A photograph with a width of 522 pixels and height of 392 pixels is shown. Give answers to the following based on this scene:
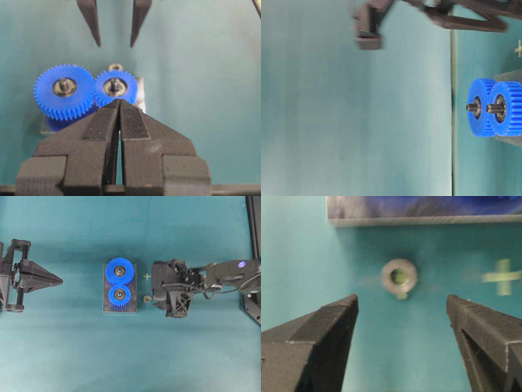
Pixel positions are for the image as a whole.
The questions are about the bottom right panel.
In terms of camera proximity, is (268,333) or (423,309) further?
(423,309)

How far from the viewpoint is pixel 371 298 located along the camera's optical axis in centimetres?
20.6

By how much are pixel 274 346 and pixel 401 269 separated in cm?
12.9

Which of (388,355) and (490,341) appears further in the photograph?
(388,355)

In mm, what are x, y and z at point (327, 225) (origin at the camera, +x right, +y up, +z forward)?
(-43, 46, 206)

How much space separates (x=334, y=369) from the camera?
0.399ft

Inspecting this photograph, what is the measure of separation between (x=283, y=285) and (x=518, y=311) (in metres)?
0.159

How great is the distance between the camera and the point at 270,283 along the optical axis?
0.206 m

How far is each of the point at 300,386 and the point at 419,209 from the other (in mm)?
134

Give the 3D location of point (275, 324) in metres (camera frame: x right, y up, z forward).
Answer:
(-0.078, -0.020, 0.206)

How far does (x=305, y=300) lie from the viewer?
206 mm

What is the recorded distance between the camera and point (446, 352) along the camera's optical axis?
0.677 feet

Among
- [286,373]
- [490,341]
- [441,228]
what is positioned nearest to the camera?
[286,373]

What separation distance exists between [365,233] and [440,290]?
6.3 cm

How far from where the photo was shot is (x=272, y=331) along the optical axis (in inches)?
3.88

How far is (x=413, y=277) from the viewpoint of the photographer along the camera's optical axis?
8.03 inches

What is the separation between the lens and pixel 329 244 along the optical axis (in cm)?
20.6
